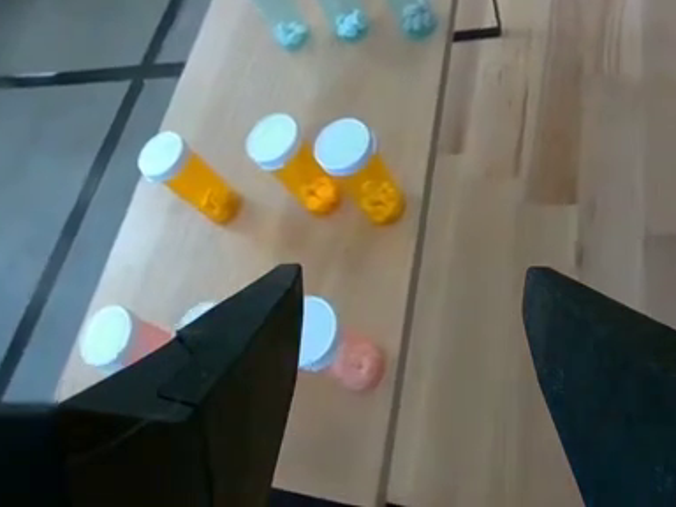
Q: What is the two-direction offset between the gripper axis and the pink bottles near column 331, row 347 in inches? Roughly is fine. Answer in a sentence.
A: Adjust 1 in left and 3 in down.
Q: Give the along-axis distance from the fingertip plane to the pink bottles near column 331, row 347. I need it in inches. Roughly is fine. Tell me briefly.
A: 3 in along the approach axis.
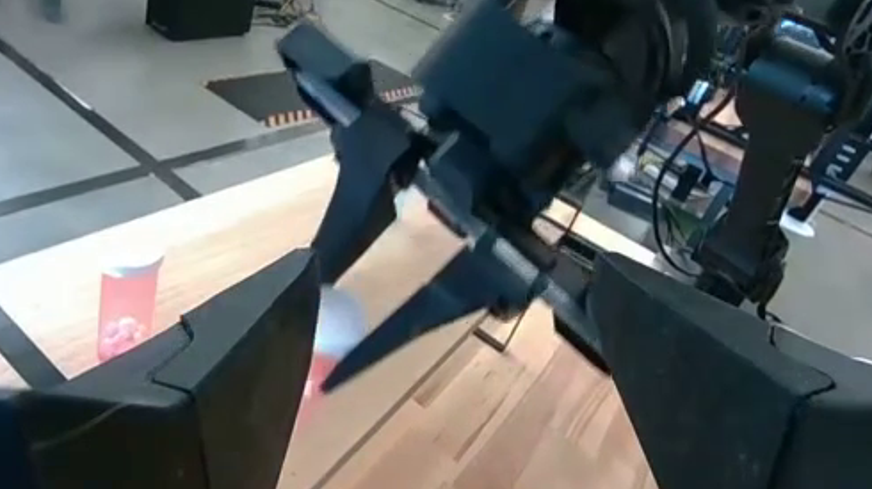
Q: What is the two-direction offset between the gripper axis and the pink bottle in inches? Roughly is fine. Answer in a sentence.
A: Adjust 5 in left and 3 in down.
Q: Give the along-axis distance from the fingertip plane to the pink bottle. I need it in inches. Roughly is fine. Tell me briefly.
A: 5 in along the approach axis.
